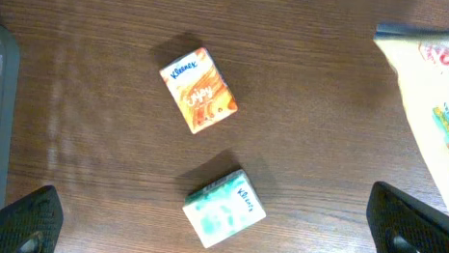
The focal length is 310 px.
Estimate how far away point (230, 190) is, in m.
0.326
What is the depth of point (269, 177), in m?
0.351
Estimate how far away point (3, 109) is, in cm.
33.0
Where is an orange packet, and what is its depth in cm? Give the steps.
Location: (193, 79)
Edges: (181, 57), (216, 122)
Size in the image = sqrt((216 - 181)^2 + (122 - 57)^2) = 74 px
Real size: about 7.6 cm
Distance from the camera = focal length * real size / size in the image = 310 * 7.6 / 74 = 31.8 cm
